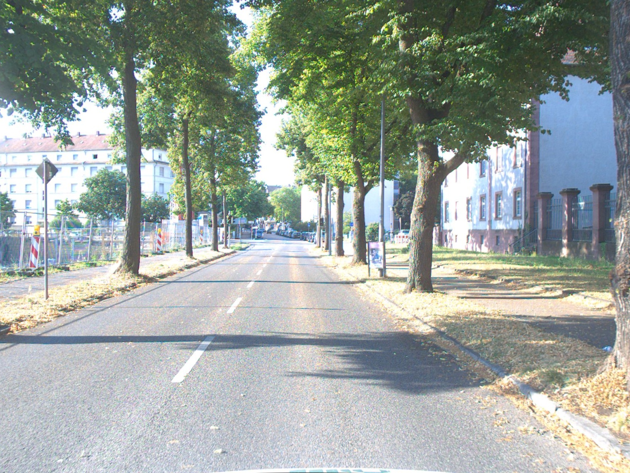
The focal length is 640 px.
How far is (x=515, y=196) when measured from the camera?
43.6m

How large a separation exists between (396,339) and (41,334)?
5.79 m

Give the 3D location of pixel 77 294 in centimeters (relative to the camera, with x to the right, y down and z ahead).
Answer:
(-617, 144, 1646)

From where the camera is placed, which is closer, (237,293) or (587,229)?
(237,293)

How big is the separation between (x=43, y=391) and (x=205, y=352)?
240 centimetres

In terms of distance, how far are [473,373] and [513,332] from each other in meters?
2.45

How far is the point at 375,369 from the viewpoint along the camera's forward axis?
24.5 feet

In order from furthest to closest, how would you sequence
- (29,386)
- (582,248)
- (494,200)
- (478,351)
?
(494,200) → (582,248) → (478,351) → (29,386)

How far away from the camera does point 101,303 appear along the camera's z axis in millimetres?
15541

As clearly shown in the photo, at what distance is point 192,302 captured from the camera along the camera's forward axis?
15381 millimetres

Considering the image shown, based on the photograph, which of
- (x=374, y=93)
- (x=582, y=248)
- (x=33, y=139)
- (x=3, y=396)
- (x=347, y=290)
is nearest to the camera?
(x=3, y=396)

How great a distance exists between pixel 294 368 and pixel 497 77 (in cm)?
900

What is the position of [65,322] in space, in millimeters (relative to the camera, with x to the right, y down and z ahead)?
(-4745, 1553, 12016)

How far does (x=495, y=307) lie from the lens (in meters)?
13.3

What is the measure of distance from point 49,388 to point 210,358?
6.86 feet

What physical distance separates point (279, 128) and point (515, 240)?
20876 millimetres

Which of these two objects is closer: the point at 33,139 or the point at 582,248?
the point at 33,139

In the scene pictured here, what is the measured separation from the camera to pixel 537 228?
4013 cm

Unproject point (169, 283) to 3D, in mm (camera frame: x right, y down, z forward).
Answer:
(-4985, 1514, 21659)

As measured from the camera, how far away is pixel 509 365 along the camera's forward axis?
7269mm

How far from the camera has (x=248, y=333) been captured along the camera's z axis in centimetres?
1008

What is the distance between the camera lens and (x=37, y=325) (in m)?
11.4

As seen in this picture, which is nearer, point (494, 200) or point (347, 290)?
point (347, 290)
